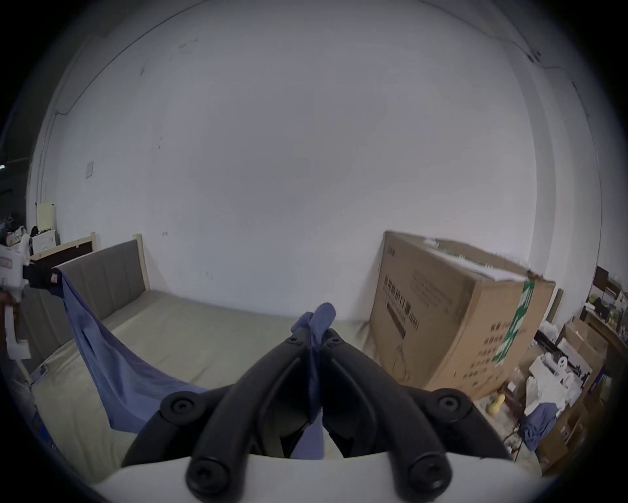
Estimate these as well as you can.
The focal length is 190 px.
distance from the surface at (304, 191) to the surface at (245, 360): 0.767 metres
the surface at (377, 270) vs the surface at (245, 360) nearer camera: The surface at (245, 360)
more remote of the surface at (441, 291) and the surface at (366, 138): The surface at (366, 138)
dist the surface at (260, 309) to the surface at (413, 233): 0.911 metres
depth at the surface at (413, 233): 0.857 metres
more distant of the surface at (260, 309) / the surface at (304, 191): The surface at (260, 309)
